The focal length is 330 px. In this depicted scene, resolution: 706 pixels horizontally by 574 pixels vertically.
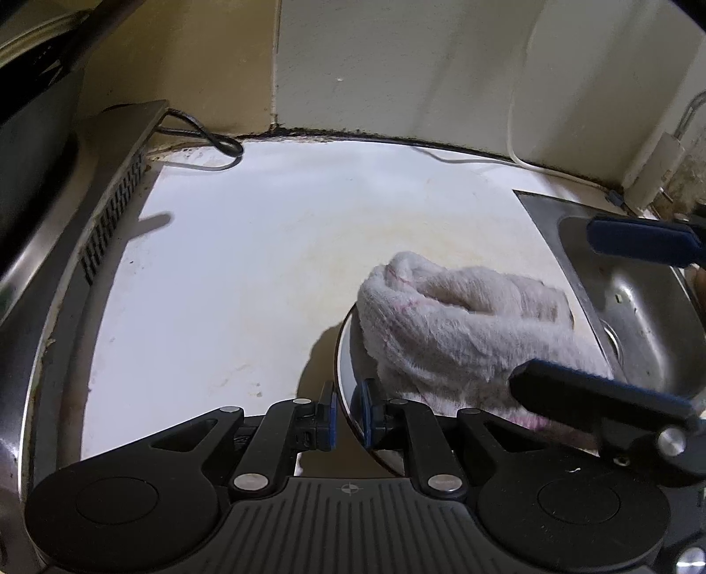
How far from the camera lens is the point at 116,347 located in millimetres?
195

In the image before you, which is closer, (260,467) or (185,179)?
(260,467)

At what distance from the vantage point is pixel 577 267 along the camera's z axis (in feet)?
1.23

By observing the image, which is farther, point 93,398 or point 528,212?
point 528,212

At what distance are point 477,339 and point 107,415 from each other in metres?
0.23

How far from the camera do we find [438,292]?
142 millimetres

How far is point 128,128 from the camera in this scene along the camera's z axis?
0.21 meters

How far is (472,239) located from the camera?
308 millimetres

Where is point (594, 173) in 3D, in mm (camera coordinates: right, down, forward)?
(457, -248, 448)

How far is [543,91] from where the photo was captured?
318mm

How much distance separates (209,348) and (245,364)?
0.095 feet

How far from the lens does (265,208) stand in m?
0.29

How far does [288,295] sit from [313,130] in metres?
0.24

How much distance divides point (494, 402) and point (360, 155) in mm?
324

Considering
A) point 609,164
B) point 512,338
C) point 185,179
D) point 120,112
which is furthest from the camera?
point 609,164

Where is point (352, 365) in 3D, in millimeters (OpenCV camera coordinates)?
(2, 27, 152)

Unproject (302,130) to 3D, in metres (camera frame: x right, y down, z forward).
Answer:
(-0.057, -0.217, 0.362)

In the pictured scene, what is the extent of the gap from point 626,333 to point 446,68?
0.55 m

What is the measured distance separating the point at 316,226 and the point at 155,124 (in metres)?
0.18

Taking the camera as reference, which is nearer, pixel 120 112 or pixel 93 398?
pixel 93 398

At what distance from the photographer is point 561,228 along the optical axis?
0.38m

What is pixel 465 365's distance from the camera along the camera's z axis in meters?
0.13

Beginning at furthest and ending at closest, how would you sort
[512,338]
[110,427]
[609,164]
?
[609,164] > [110,427] > [512,338]
